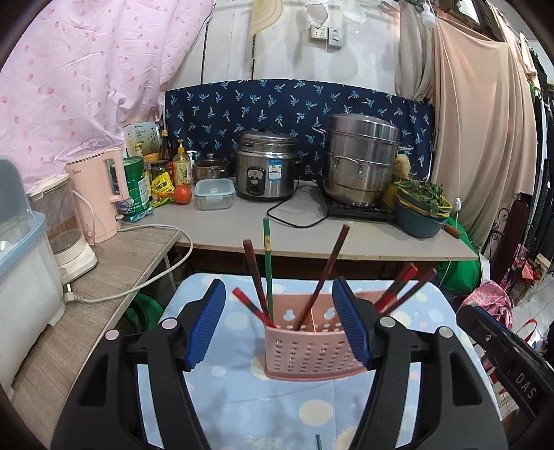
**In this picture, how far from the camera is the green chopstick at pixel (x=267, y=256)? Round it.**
25 cm

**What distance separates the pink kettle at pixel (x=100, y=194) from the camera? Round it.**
42 cm

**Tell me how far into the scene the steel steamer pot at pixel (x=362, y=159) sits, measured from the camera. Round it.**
64 cm

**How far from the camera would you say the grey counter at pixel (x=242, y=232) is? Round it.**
62 cm

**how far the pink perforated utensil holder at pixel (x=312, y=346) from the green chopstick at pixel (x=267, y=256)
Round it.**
12 cm

